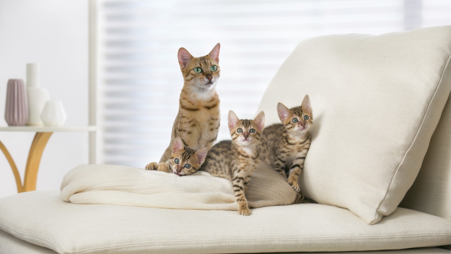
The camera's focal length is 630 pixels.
The pink ribbed vase at <16, 103> to the white ceramic vase at <35, 95>, how far?
A. 0.19 m
B. 0.11 m
-> B
Estimate the distance from the camera to the white ceramic vase at <35, 95>.
A. 0.62 m
B. 1.26 m
C. 2.54 m
-> C
how far the surface at <112, 57> from the folded knit blanket at <170, 188>
A. 3.80 m
B. 1.62 m
C. 2.49 m
-> B
In this picture, how far from the camera is the folded knit blanket at <170, 188>?
A. 3.35 m
B. 6.72 m
C. 13.47 m
D. 1.67 m
-> D
